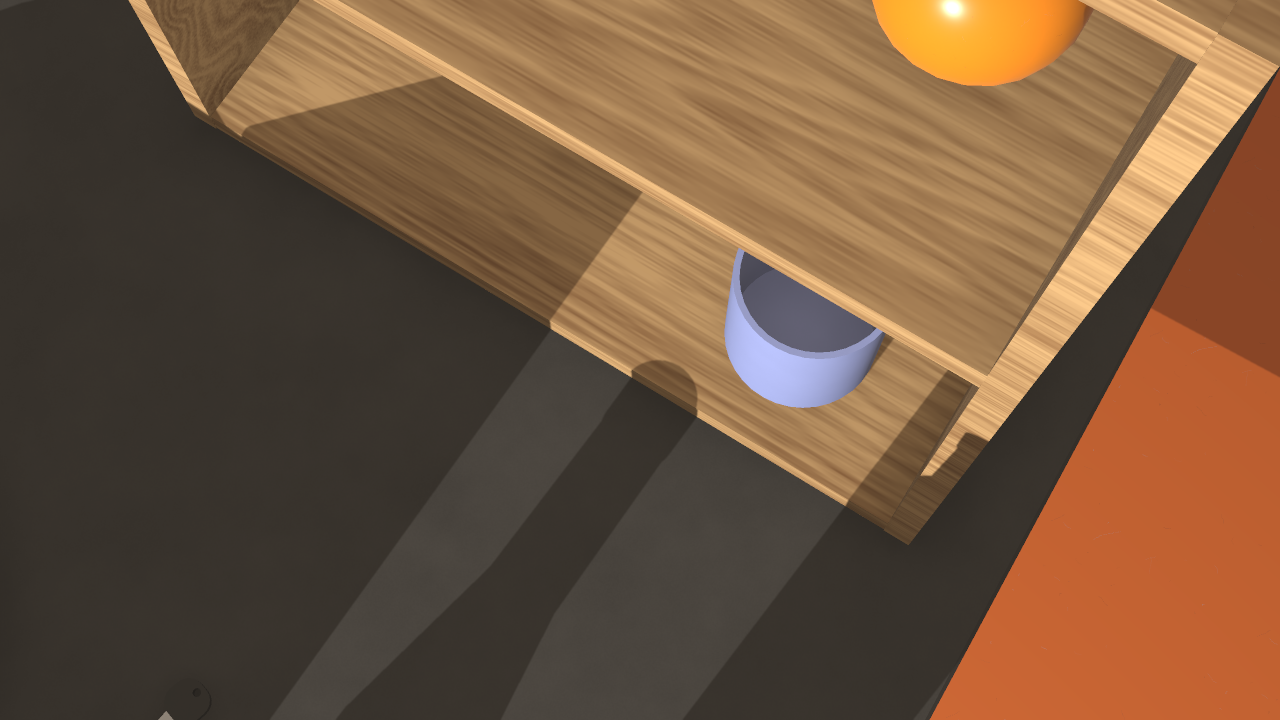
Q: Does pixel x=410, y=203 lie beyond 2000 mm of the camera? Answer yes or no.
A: No.
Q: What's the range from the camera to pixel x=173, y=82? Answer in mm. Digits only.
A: 902
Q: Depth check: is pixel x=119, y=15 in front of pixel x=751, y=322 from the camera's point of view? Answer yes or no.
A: No.
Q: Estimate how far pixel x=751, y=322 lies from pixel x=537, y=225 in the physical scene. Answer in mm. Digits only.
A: 150
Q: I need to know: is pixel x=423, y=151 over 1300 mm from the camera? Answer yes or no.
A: No.
